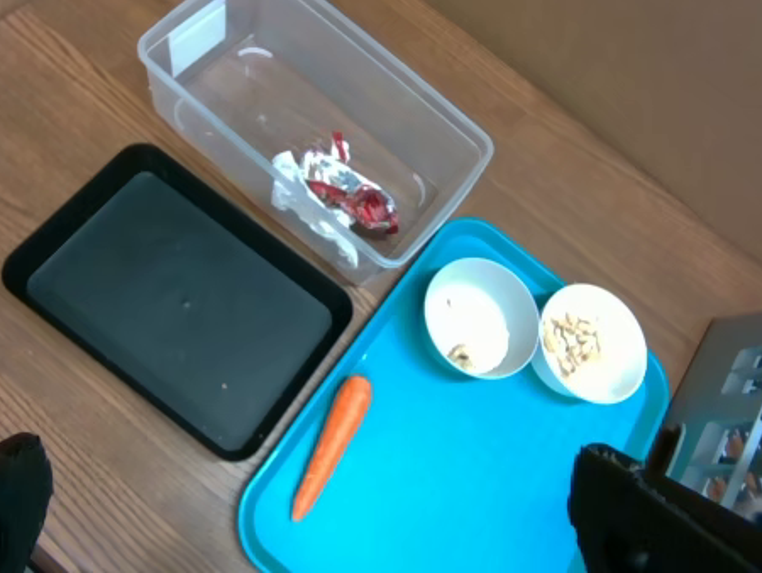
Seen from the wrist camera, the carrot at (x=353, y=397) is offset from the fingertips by four centimetres right.
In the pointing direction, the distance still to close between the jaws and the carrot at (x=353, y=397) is thirty-three centimetres.
